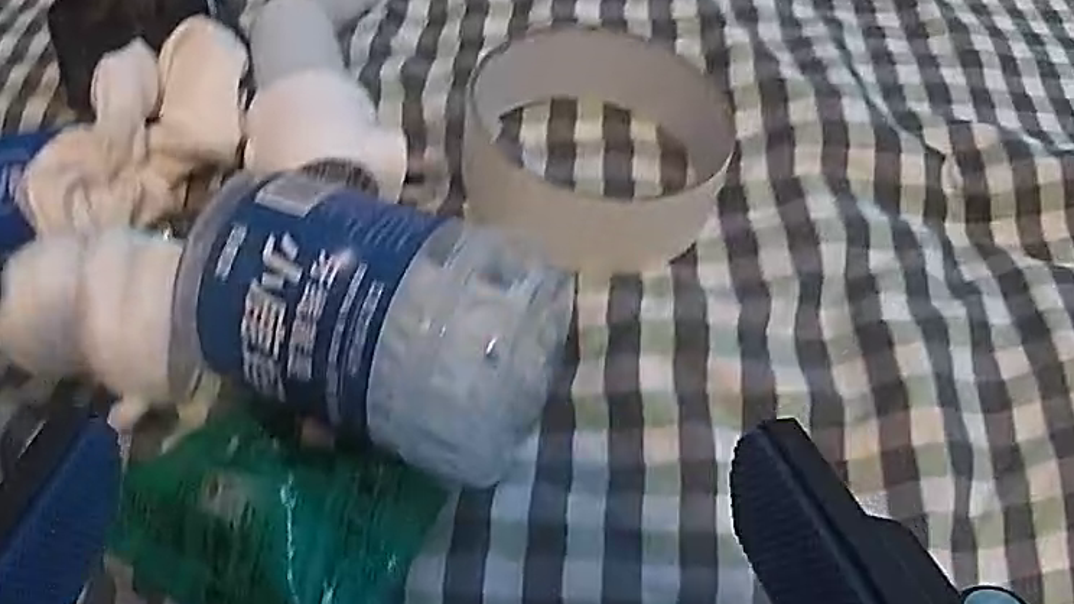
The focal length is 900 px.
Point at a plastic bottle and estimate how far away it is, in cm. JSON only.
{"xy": [410, 328], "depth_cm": 19.4}
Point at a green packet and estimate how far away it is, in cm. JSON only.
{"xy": [289, 544], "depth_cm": 18.6}
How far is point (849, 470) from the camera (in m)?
0.206
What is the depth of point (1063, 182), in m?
0.246
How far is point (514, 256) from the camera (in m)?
0.205
